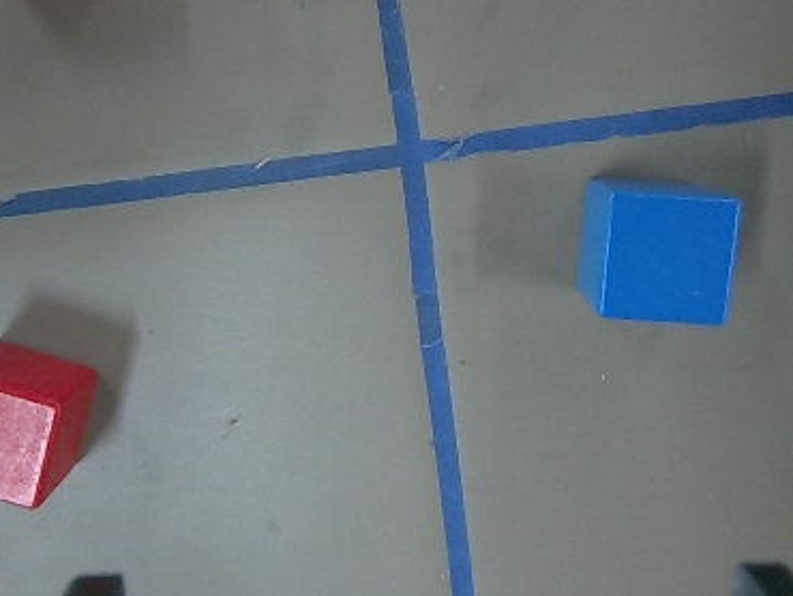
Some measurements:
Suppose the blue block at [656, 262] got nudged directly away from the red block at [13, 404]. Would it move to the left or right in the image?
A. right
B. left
A
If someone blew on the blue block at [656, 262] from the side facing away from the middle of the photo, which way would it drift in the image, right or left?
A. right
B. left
B
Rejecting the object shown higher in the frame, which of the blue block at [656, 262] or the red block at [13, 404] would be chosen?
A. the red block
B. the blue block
A
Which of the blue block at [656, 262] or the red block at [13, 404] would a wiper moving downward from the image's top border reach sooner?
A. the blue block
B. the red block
A
